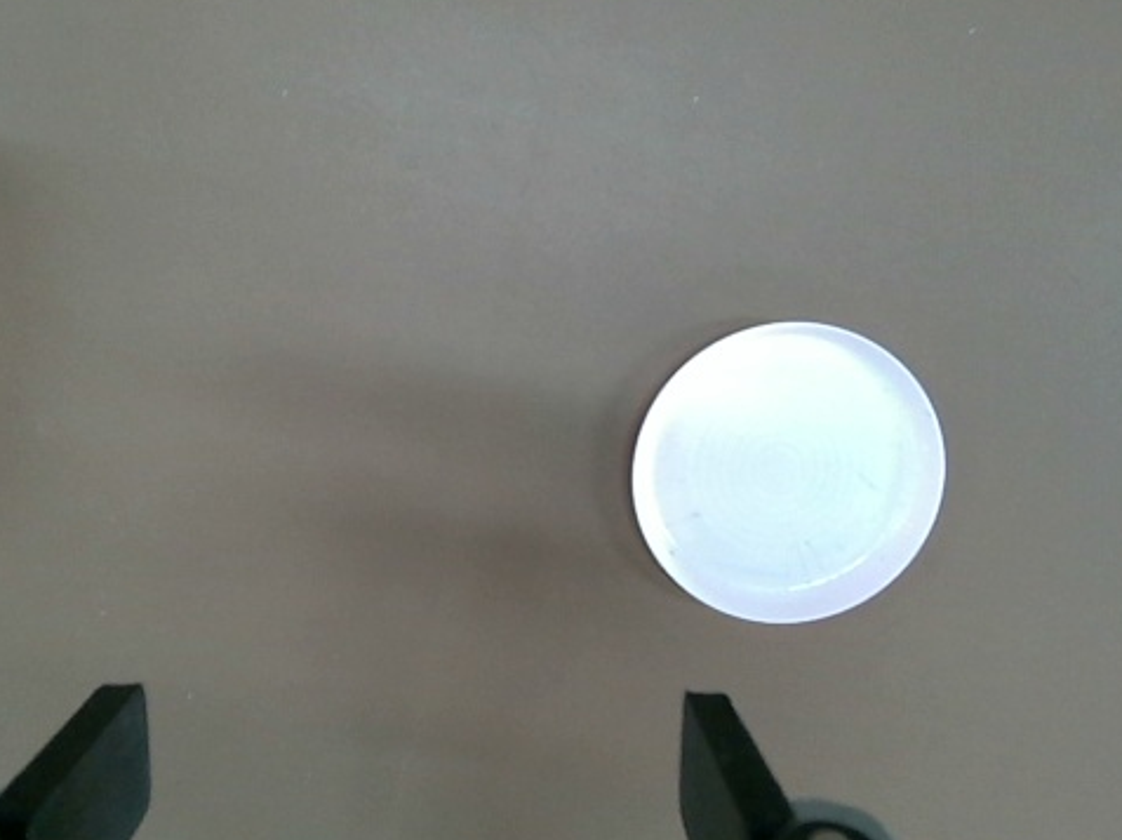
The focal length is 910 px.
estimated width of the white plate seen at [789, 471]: 187 millimeters
